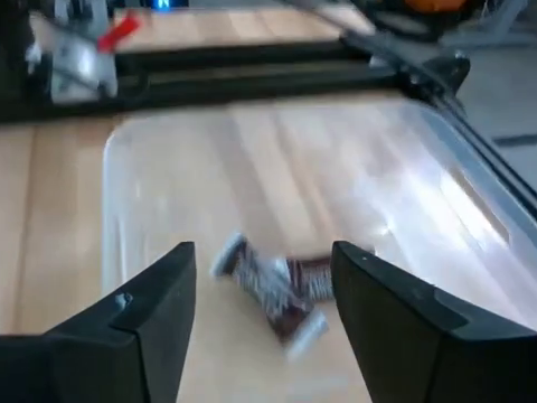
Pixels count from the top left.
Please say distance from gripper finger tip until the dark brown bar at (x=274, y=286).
From the fingertips, the distance to the dark brown bar at (x=274, y=286) comes to 4 in.
